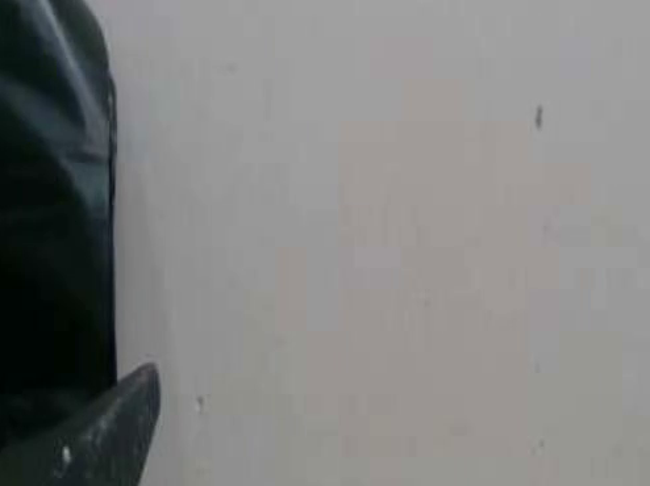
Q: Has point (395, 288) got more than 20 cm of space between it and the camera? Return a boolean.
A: true
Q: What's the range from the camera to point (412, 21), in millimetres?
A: Point (412, 21) sits about 408 mm away.
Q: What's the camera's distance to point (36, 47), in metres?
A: Close to 0.349 m.
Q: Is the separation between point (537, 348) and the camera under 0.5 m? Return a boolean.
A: true
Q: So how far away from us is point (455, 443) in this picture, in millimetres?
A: Close to 414 mm.
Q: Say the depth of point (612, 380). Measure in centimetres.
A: It's about 41.4 cm away.
